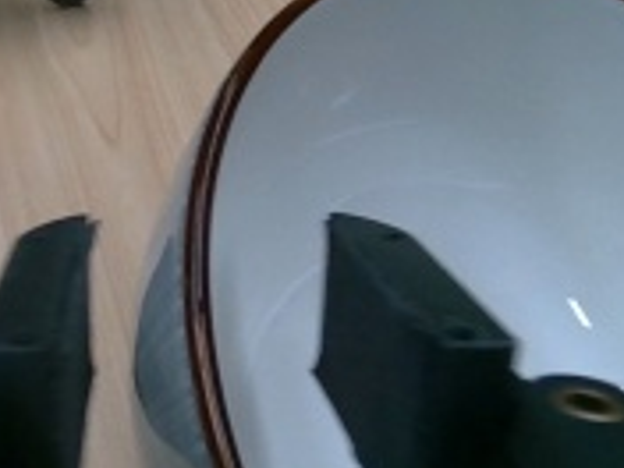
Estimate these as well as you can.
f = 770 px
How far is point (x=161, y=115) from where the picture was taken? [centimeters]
25.8 centimeters.
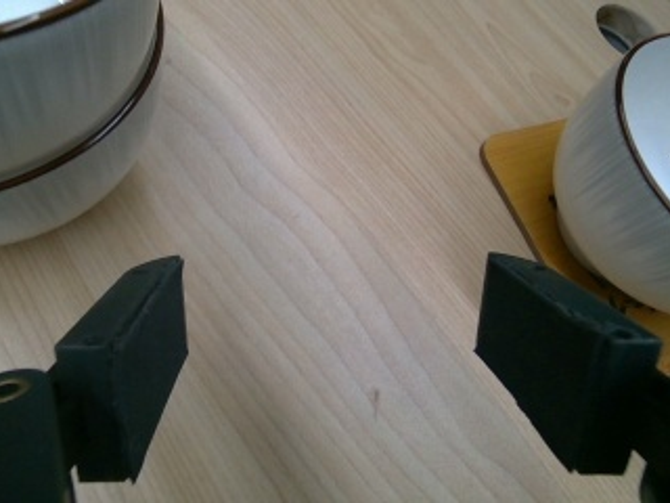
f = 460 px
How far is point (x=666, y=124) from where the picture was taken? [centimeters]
21.2 centimeters.
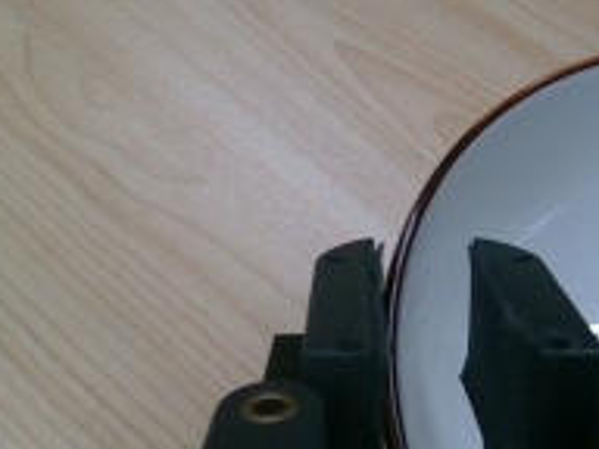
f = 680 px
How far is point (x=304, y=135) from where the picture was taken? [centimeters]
19.1 centimeters.
